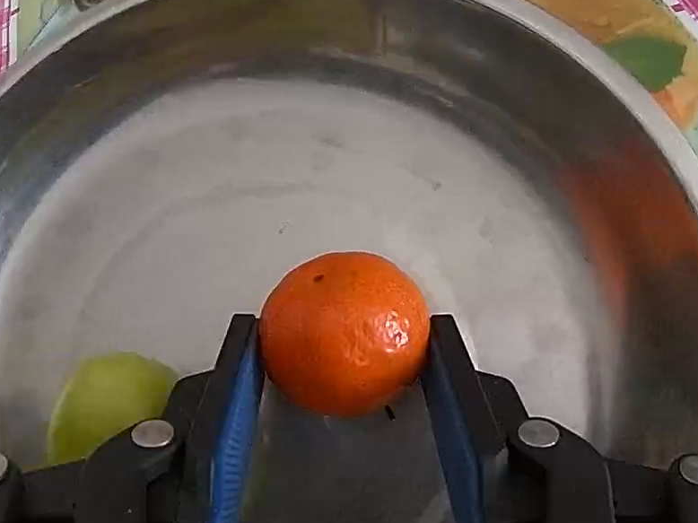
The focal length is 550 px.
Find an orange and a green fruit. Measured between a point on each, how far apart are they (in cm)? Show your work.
Orange: pixel (345, 320), depth ≈ 10.4 cm
Green fruit: pixel (121, 389), depth ≈ 10.5 cm
Offset in the image plane ≈ 5.0 cm
Depth offset = 10.5 − 10.4 = 0.1 cm
Straight-line distance = √(offset in the image plane² + depth offset²) = √(5.0² + 0.1²) = 5.0 cm
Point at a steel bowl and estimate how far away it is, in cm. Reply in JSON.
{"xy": [221, 126], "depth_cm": 16.4}
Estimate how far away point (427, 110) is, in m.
0.153
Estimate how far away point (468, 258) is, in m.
0.138
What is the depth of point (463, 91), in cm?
14.7
